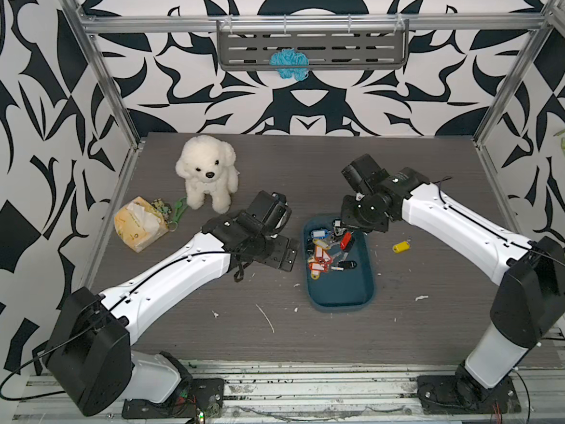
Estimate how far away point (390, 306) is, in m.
0.881
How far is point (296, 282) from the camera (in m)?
0.913
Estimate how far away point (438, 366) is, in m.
0.804
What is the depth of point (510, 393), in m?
0.755
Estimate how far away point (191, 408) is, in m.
0.735
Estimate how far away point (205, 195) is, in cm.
104.9
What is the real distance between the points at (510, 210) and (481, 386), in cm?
63.4
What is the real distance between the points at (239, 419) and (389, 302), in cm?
41.8
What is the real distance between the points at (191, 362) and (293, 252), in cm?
35.2
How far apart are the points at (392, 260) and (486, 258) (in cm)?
48.4
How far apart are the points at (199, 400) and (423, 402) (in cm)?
45.6
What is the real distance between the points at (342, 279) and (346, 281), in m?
0.017
